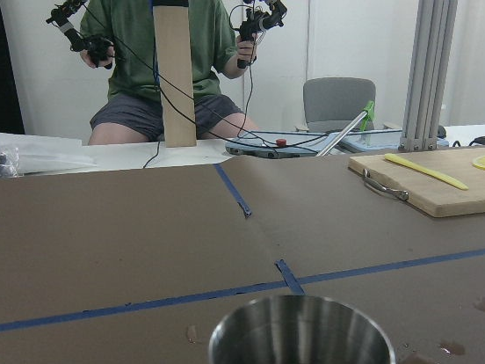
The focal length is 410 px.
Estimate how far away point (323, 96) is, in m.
2.365
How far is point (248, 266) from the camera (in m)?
0.378
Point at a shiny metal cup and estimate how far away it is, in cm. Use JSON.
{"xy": [294, 358], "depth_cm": 17.1}
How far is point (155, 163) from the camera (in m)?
1.090
